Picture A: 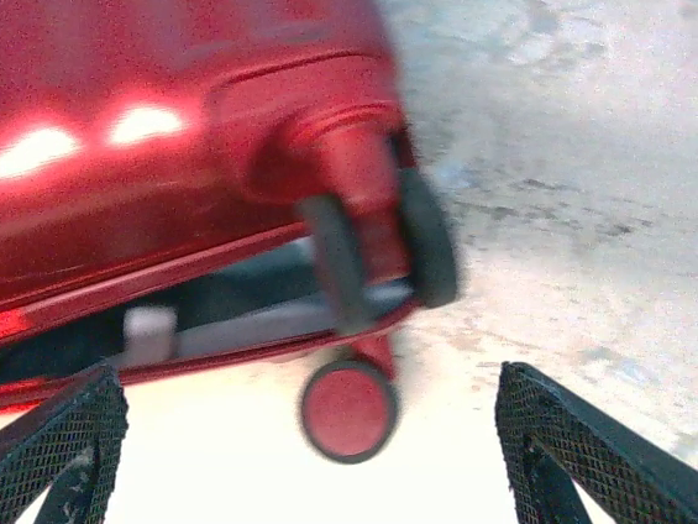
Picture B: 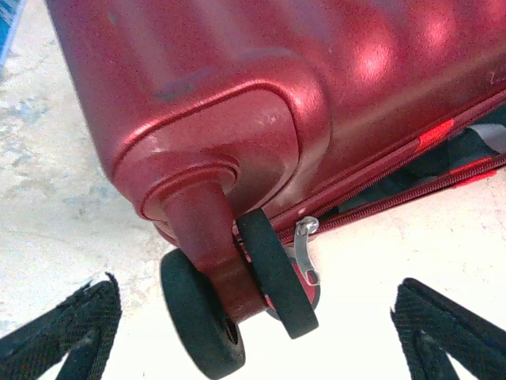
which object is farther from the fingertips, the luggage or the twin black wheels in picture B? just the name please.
the luggage
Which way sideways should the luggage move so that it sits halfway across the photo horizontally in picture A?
right
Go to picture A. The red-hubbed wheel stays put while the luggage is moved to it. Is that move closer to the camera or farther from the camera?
farther
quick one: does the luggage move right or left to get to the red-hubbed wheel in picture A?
right
